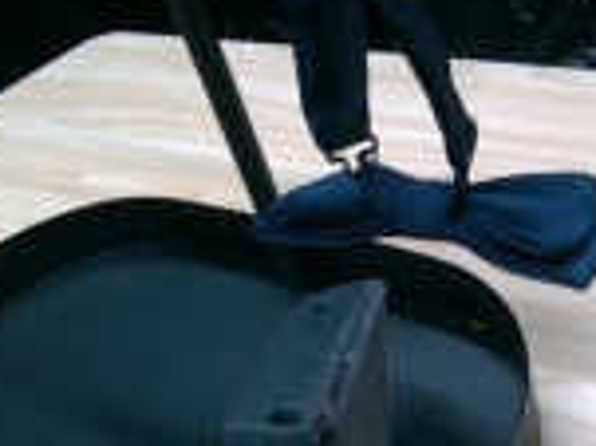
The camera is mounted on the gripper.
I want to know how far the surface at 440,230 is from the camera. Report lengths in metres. 0.265
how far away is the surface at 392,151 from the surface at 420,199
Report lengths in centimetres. 21.6
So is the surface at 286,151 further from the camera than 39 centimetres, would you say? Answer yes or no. Yes.
